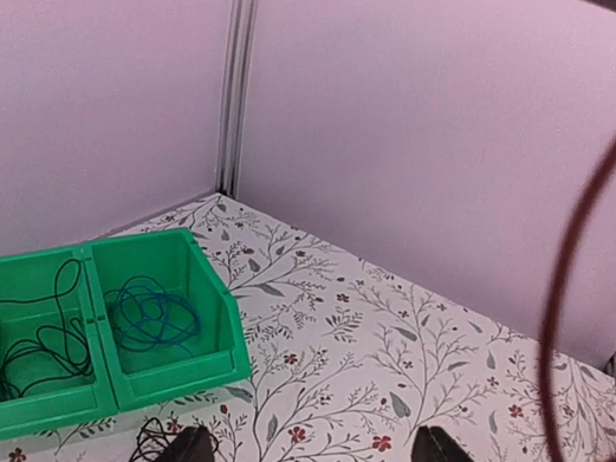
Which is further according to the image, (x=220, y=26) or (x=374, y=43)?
(x=220, y=26)

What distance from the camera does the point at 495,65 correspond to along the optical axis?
0.448 m

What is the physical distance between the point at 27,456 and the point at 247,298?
0.299m

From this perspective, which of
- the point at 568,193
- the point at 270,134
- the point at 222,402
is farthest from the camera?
the point at 270,134

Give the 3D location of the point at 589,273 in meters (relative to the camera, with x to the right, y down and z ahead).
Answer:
(0.387, 0.056, 0.461)

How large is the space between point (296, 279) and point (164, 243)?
0.583 ft

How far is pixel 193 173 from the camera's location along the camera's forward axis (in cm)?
69.1

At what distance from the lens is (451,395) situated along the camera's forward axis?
377mm

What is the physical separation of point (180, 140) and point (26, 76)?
0.290 meters

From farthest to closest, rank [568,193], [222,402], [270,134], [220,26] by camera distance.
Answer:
[270,134], [220,26], [568,193], [222,402]

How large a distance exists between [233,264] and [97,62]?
0.326 meters

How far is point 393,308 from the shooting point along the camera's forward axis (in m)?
0.493

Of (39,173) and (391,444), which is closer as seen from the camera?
(391,444)

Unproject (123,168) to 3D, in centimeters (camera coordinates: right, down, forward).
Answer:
(-27.5, -9.5, 55.6)

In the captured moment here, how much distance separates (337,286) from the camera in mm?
518

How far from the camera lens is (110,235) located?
567 mm

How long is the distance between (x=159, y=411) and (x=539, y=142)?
1.720 feet

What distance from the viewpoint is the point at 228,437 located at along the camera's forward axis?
0.303 meters

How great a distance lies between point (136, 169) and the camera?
577 millimetres

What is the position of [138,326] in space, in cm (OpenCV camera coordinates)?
(-17.9, 10.0, 39.3)

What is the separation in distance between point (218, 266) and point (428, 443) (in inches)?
17.95

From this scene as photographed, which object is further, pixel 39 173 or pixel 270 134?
pixel 270 134

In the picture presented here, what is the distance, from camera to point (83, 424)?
27.9 cm
